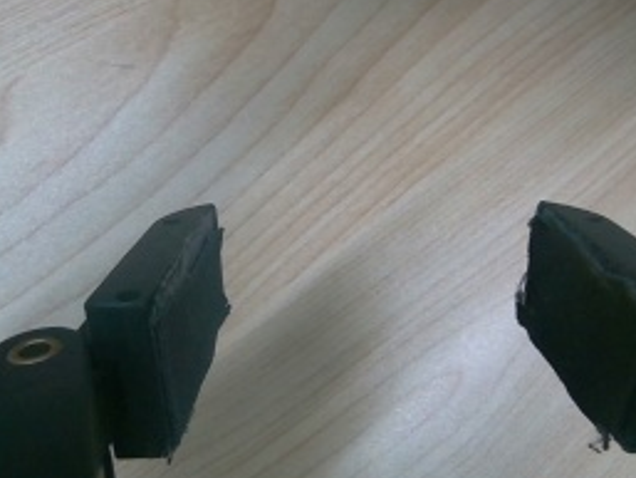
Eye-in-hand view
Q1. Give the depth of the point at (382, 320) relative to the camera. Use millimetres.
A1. around 145 mm

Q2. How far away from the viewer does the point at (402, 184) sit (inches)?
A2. around 6 in

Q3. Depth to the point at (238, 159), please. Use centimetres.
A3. around 15 cm

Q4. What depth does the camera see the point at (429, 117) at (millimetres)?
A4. around 160 mm

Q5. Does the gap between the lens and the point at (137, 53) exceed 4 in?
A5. yes

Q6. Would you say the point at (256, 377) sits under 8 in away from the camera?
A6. yes

